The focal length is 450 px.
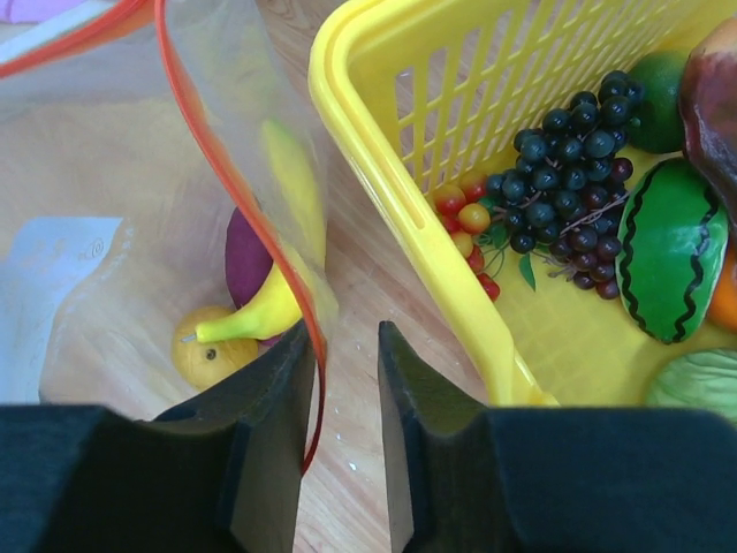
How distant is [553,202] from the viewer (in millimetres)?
316

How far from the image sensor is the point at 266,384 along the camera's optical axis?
9.1 cm

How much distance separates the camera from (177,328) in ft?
1.178

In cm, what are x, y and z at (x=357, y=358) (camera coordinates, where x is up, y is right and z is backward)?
(-7.1, -0.6, -37.2)

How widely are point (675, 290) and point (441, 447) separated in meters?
0.346

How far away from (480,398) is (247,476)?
0.335 m

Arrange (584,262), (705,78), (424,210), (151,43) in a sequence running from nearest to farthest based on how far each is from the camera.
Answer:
(424,210)
(705,78)
(584,262)
(151,43)

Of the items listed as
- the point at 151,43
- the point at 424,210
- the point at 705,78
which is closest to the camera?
the point at 424,210

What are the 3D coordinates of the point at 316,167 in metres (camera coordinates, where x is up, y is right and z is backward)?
(0.091, -0.042, -0.385)

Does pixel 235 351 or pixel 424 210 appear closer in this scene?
pixel 424 210

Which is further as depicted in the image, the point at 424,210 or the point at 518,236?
the point at 518,236

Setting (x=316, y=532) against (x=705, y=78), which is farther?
(x=316, y=532)

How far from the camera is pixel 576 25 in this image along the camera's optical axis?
0.225 metres

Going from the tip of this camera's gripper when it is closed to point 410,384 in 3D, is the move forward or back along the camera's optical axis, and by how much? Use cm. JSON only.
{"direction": "back", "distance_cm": 5.8}

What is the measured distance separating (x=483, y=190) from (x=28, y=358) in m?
0.400

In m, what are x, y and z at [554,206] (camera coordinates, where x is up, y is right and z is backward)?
(0.047, 0.134, -0.316)

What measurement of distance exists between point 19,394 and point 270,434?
0.404 meters

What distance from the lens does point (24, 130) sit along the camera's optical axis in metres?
0.388

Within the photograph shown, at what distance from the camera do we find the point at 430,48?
0.552 feet

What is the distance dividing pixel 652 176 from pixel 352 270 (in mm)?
243

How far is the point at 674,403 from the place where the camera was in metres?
0.310

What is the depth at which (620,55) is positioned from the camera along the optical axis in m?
0.307

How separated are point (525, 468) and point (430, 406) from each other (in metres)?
0.049

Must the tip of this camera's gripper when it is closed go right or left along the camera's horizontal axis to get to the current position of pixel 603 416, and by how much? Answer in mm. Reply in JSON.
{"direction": "right", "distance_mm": 24}

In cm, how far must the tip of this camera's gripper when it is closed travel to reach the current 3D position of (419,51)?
10.7

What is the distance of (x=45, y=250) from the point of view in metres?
0.379

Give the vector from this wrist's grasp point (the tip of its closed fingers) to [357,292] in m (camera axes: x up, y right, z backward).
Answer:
(0.004, 0.000, -0.228)
